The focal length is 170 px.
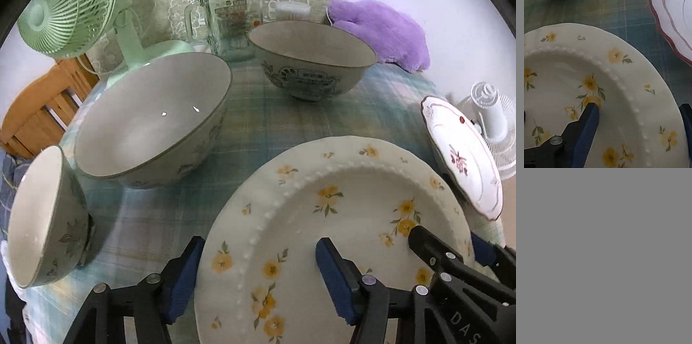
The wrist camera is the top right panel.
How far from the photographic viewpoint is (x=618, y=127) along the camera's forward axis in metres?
0.113

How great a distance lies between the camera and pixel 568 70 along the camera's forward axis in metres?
0.135

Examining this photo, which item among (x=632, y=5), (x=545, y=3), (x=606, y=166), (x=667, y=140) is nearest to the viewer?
(x=667, y=140)

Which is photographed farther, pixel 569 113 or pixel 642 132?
pixel 569 113

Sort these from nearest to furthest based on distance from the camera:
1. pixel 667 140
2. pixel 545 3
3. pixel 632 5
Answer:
pixel 667 140 < pixel 632 5 < pixel 545 3

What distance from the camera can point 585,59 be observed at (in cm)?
12.3

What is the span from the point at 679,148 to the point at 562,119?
3.57 inches

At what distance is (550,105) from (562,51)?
46 millimetres

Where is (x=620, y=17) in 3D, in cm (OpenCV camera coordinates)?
(1.2, -6.8, 16.9)

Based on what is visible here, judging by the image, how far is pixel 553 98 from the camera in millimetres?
141

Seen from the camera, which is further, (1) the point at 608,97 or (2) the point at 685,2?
(2) the point at 685,2

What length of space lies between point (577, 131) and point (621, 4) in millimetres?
146

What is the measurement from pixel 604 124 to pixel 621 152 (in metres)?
0.024

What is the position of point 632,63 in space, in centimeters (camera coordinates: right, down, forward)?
(1.6, -1.4, 11.1)

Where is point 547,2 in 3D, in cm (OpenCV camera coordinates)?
(-8.9, -10.9, 20.9)

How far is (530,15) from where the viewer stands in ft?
0.682

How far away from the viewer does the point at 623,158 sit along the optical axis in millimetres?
107

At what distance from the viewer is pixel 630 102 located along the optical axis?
0.104 m

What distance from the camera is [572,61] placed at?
129 millimetres

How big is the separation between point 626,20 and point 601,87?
83 mm

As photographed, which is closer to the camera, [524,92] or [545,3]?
[524,92]

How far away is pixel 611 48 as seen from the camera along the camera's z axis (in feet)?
0.389

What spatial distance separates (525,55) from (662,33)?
0.117 metres
